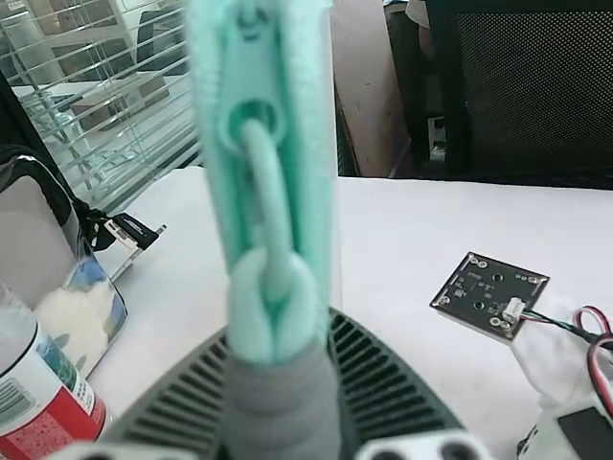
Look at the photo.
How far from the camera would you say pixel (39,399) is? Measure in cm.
The distance between the lens and pixel (39,399) is 23.5 cm.
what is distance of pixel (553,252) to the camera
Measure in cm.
The estimated depth of pixel (553,252) from the camera is 39.5 cm.
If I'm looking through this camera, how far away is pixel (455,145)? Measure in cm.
From where the picture was taken, pixel (455,145) is about 75.2 cm away.
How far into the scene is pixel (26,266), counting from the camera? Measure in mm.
From where the picture was taken, pixel (26,266) is about 297 mm away.
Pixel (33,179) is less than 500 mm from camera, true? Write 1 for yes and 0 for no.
1
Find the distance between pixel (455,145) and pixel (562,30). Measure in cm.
The actual distance between pixel (455,145) and pixel (562,30) is close to 26.8 cm.
